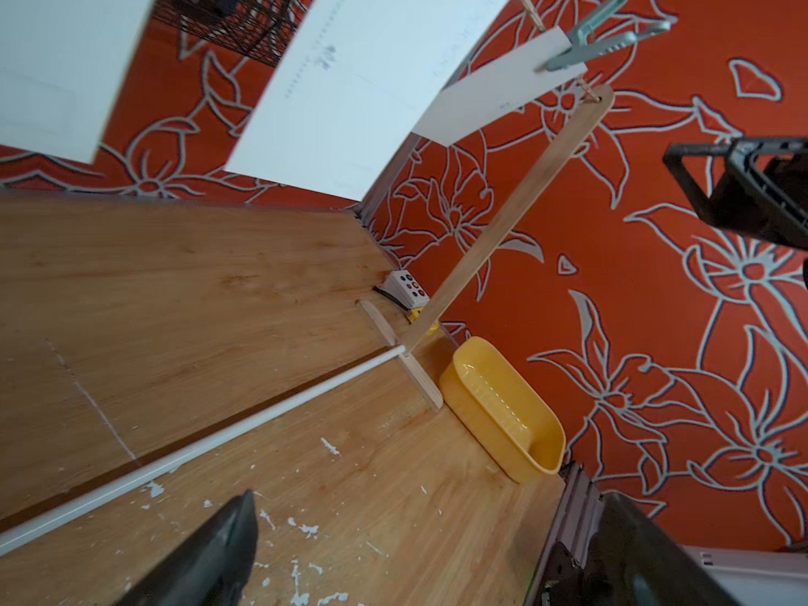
Question: Would you need to slide right to line up with the white rectangular card at (379, 46)?
A) No B) Yes
Answer: A)

Question: How far ahead of the fingertips is the white rectangular card at (379, 46), measured along the gripper's pointing direction?
A) 72 mm B) 20 mm C) 38 mm D) 139 mm
Answer: D)

Question: What up/down adjustment of the end effector, in its own frame, centers it on the white rectangular card at (379, 46)?
A) down by 111 mm B) up by 111 mm
Answer: B)

